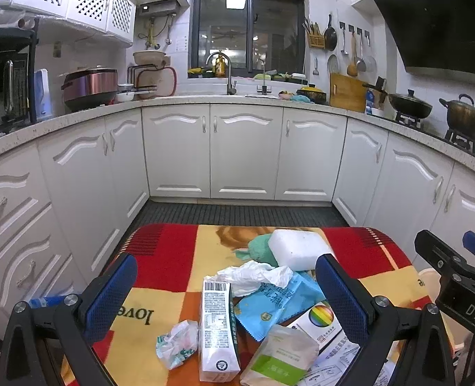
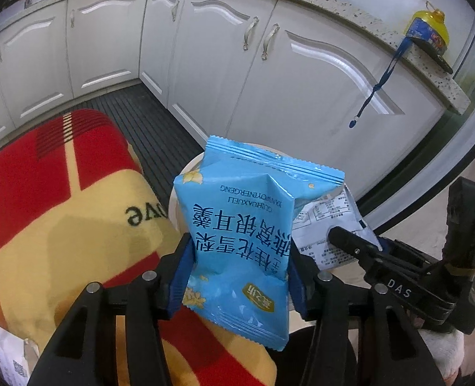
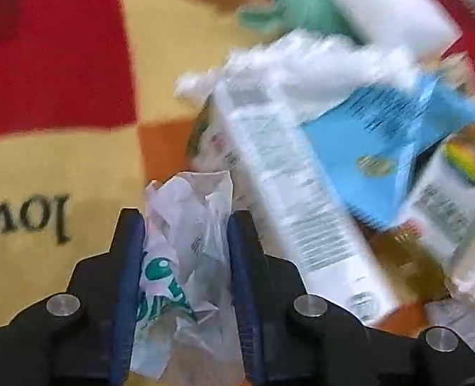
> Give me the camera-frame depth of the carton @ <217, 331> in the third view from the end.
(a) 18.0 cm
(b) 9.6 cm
a
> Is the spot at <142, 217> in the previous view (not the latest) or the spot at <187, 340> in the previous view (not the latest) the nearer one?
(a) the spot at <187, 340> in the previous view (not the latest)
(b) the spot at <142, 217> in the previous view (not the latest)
a
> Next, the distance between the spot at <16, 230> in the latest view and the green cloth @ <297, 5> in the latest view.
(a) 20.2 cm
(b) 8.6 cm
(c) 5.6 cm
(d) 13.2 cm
a
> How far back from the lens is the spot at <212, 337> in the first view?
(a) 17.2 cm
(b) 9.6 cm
a
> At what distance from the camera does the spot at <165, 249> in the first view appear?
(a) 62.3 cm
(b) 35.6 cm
b
